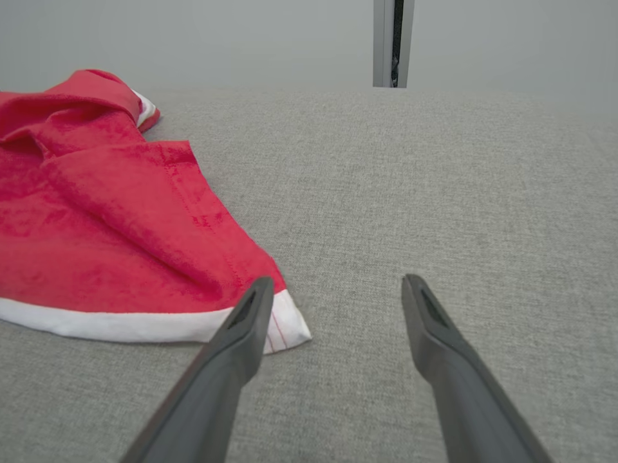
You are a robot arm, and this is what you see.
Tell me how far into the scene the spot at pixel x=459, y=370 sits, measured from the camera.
2.6 in

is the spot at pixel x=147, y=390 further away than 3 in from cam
Yes

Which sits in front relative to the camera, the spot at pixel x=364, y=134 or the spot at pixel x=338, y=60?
The spot at pixel x=364, y=134

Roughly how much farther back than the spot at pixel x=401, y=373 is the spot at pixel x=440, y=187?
3.0 in

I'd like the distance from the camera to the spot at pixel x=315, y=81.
25.9 in

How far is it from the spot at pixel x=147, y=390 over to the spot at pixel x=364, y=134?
8.5 in

